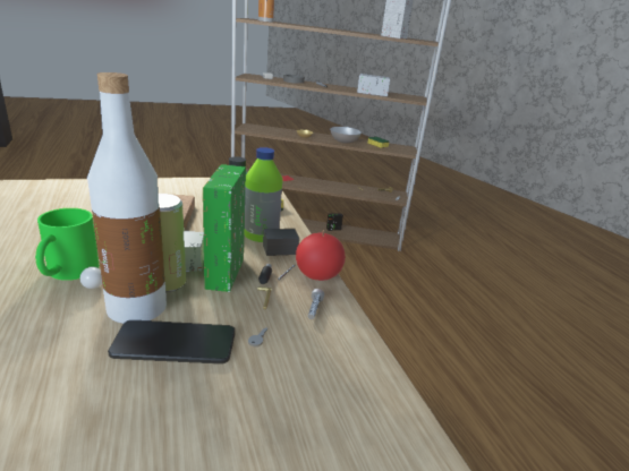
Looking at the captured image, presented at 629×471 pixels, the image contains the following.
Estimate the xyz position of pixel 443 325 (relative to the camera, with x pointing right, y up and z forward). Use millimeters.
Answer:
(509, -355, 1788)

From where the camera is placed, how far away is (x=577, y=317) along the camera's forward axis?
1.924 m

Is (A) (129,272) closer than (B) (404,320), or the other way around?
(A) (129,272)

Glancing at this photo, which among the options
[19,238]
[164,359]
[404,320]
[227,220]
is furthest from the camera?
[404,320]

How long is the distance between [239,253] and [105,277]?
0.684 feet

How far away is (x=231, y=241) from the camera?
656mm

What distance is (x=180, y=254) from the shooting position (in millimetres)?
656

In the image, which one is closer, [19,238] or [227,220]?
[227,220]

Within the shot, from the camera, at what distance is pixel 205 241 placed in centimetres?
64.9

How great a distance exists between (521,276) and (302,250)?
1.823 m

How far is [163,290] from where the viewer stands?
0.621m

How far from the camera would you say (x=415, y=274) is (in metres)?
2.130

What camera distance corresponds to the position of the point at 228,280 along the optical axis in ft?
2.215

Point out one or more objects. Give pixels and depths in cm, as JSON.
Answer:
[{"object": "bottle", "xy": [126, 212], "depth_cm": 53.4}, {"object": "phone", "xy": [173, 342], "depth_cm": 56.3}, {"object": "box", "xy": [223, 227], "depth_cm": 63.7}]

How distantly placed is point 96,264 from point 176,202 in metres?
0.182

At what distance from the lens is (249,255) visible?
0.790m

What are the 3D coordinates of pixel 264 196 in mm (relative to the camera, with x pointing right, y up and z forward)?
(-86, 67, 798)

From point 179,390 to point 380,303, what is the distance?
4.740ft
